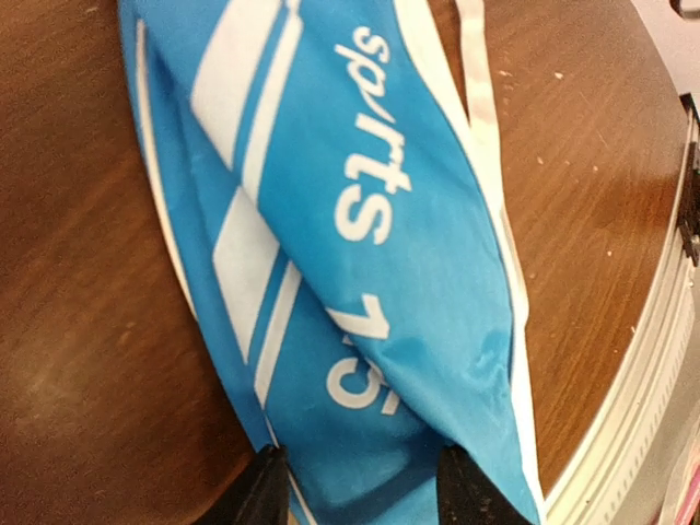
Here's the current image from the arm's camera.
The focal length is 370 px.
Is the camera closer to the spot at (596,371) than to the bag at (372,219)? Reply YES or NO.
Answer: NO
which is deeper the spot at (551,124) or the spot at (644,299)
Reply in plain English.
Answer: Farther: the spot at (644,299)
which one is more distant the spot at (646,131) or the spot at (171,336)
Reply in plain English.
Answer: The spot at (646,131), I'd say.
What distance is the spot at (248,33) from the camera at? Reply in plain English.
Answer: Estimated at 9.0 cm.
Please tell me the depth of the spot at (487,179) as seen from the camera. Reply in plain English.
Answer: Around 15.0 cm.
Checking: how far is the spot at (644,299) from the bag at (372,219)? Reply in plain English.
Answer: They're about 25.6 cm apart.
